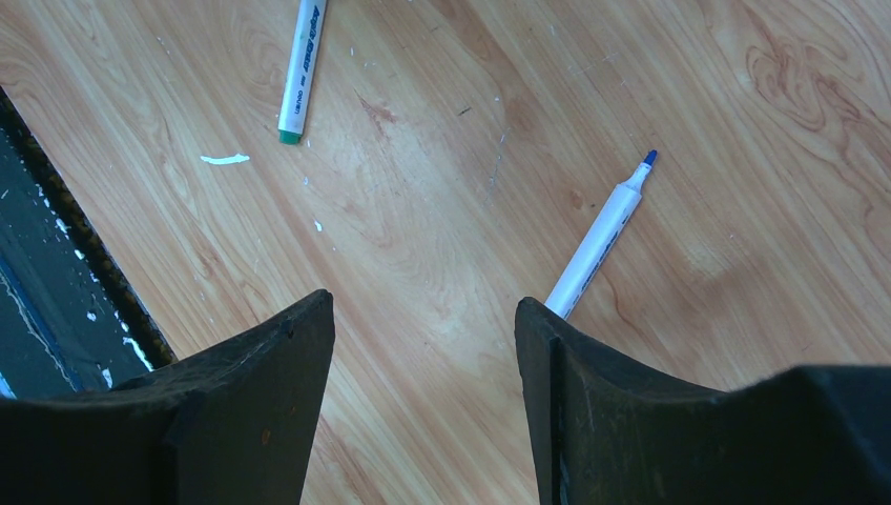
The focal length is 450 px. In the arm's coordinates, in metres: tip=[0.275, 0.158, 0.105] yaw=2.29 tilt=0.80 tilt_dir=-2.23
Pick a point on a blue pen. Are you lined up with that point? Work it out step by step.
Blue pen: pixel (599, 237)
Spot straight below the gripper: (465, 267)
Offset right in the picture ≈ 0.066 m
Offset up in the picture ≈ 0.018 m
Picture right, in the arm's axes = (cos(yaw), sin(yaw)) = (cos(2.29), sin(2.29)) = (-0.659, 0.752)
Picture up, in the arm's axes = (-sin(yaw), cos(yaw)) = (-0.752, -0.659)
Move = offset right · picture right + offset up · picture up = 0.066 · (-0.659, 0.752) + 0.018 · (-0.752, -0.659) = (-0.057, 0.038) m
Target = tip + move = (0.275, 0.158) + (-0.057, 0.038) = (0.218, 0.196) m
Distance to move = √((-0.057)² + 0.038²) = 0.069 m
Lined up (within 0.02 m)? 0.069 ≥ 0.02, so no
